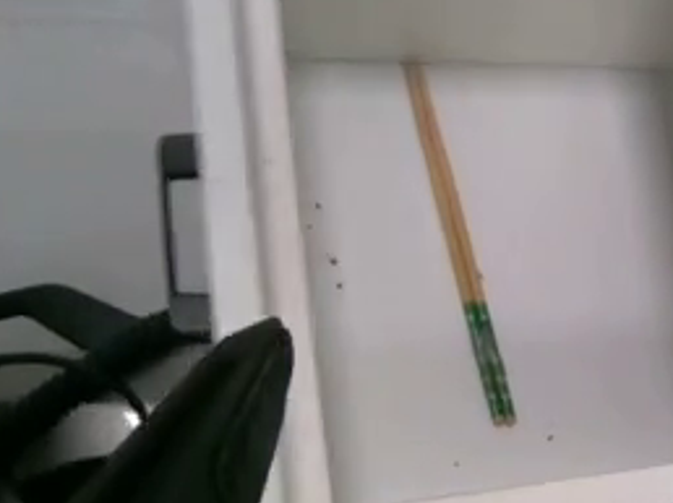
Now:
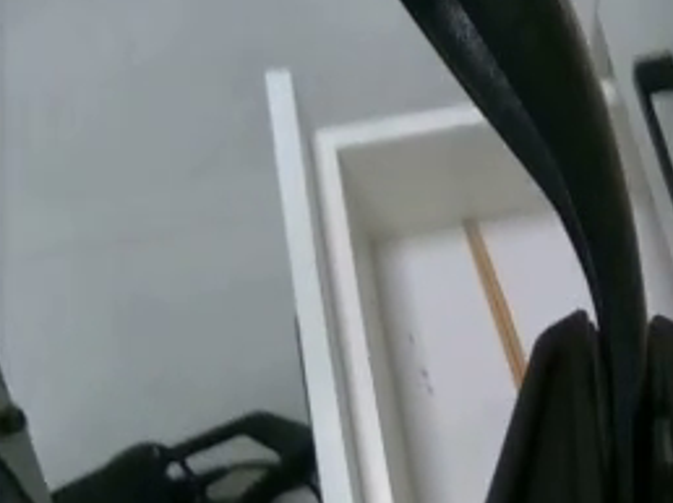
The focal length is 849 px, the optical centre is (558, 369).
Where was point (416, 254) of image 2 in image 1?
[334, 89]
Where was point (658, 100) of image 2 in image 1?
out of view
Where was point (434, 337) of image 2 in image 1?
[351, 213]
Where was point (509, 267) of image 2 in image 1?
[464, 135]
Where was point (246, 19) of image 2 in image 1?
out of view
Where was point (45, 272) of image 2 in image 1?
out of view
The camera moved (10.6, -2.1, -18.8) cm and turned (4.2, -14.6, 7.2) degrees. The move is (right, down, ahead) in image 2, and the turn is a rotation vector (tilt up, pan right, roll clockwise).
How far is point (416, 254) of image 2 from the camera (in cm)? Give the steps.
In image 1: (334, 89)
Lens distortion: small
Without the rotation = (334, 89) rotated by (-4.2, 14.6, -7.2) degrees = (530, 181)
Parallax in x = 530 - 416 = 114 px
Pixels from centre = 530 - 558 = -28 px
Depth = (focal length * move right - pixels from centre * move ahead) / parallax = (849 * 10.6 - (-28) * (-18.8)) / 114 = (8999.4 - 526.4) / 114 = 8473 / 114 = 74.3 cm
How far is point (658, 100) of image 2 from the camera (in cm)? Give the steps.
In image 1: out of view, so can't triangulate
Estimated depth ≈ 48.6 cm
